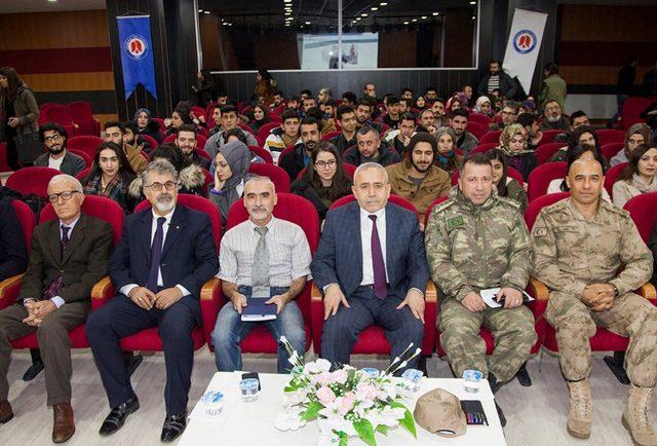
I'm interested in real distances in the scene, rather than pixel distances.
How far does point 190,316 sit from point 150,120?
16.2ft

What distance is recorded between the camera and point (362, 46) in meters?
12.8

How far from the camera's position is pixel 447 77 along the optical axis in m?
12.3

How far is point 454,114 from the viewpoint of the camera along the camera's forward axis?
606 centimetres

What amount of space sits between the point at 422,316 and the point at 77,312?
1.85 meters

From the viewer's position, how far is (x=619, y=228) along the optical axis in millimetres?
3033

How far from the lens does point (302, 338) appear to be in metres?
2.82

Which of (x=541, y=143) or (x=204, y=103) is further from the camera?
(x=204, y=103)

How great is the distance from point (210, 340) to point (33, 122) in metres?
5.73

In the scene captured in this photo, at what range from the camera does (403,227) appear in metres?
3.07

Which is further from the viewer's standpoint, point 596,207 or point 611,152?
point 611,152

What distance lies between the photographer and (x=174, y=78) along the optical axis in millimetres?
11656

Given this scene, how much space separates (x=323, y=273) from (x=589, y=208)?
1.51m

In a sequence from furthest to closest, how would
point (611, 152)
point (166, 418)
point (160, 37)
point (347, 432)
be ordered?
1. point (160, 37)
2. point (611, 152)
3. point (166, 418)
4. point (347, 432)

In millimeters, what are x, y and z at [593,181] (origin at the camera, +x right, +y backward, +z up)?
(1426, -2990, 223)

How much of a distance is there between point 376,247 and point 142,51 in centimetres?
962

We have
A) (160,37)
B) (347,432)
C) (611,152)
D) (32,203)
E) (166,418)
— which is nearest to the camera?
(347,432)

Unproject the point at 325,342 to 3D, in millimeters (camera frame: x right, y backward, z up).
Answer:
(-13, -2777, -597)

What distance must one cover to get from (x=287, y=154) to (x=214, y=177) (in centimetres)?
106

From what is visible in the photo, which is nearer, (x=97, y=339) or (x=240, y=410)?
(x=240, y=410)

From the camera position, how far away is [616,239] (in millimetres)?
3023

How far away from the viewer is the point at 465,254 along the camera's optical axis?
9.86 ft

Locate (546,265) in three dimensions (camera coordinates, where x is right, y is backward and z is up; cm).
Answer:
(119, -304, -23)
